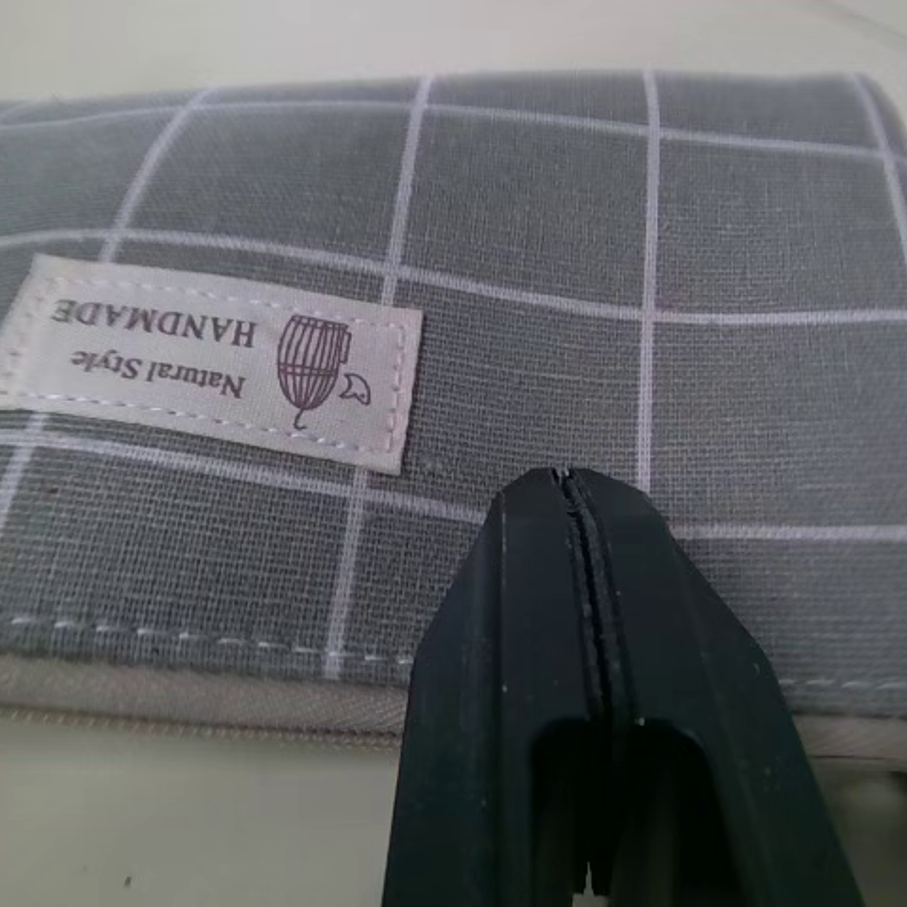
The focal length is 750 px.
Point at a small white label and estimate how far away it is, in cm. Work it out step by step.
Location: (199, 358)
Opposite edges: (1, 327), (411, 392)
Span in the image = √((411 − 1)² + (392 − 327)²) = 415 px
Actual span ≈ 5.9 cm
Distance from the camera = focal length × actual span / span in the image = 750 × 5.9 / 415 = 10.7 cm
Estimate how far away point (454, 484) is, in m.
0.097
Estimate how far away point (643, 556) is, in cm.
7.5
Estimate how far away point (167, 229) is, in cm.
11.3
